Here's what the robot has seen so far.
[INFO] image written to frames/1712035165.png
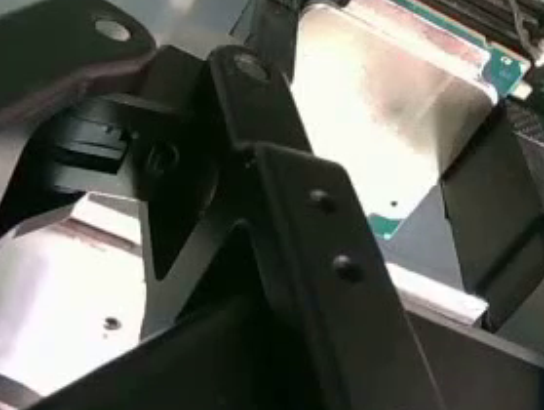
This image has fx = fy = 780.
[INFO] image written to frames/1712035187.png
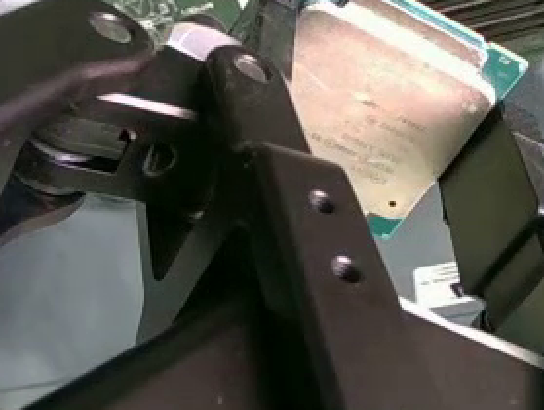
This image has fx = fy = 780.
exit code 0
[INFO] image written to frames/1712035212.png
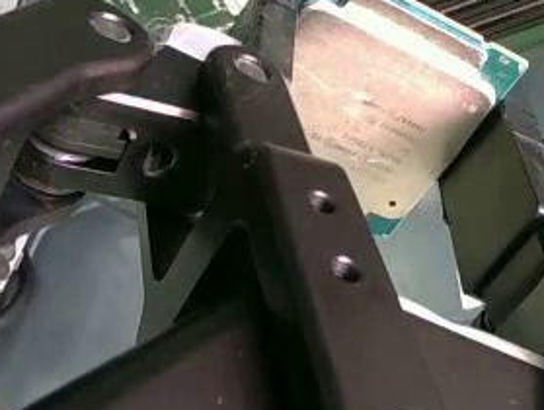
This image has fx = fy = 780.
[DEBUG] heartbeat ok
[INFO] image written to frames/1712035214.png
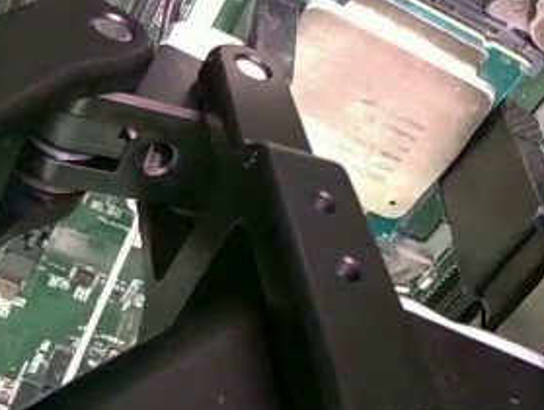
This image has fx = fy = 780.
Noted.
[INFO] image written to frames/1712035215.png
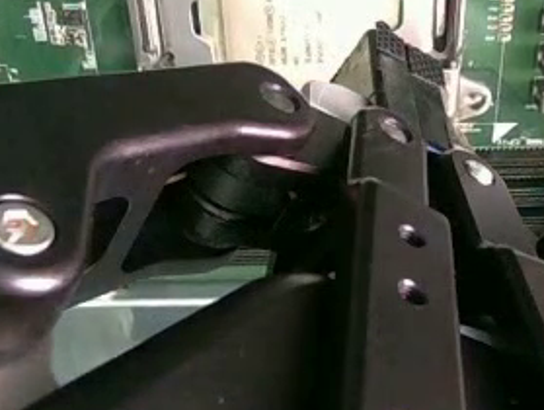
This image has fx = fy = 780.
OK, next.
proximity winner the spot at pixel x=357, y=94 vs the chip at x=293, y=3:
the spot at pixel x=357, y=94
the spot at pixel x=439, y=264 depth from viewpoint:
9.3 centimeters
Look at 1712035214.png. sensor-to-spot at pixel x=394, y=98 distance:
14.7 centimeters
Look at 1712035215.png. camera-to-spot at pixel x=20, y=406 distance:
7.3 centimeters
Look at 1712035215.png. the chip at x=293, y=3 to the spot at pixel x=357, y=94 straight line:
4.4 centimeters
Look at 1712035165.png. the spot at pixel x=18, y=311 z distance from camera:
42.4 centimeters
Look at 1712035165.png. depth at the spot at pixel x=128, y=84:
10.4 centimeters
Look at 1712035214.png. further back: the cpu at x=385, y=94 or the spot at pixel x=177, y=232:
the cpu at x=385, y=94
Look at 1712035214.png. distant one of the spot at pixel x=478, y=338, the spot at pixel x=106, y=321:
the spot at pixel x=106, y=321
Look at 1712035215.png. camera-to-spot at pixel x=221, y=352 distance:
8.0 centimeters
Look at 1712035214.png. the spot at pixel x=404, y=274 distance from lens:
18.5 centimeters
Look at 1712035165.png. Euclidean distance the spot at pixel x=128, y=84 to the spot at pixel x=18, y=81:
1.7 centimeters
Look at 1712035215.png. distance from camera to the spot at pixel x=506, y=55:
19.6 centimeters
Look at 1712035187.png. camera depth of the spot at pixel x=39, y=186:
11.1 centimeters
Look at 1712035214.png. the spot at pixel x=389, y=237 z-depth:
17.6 centimeters
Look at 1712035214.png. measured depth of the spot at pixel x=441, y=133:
15.2 centimeters
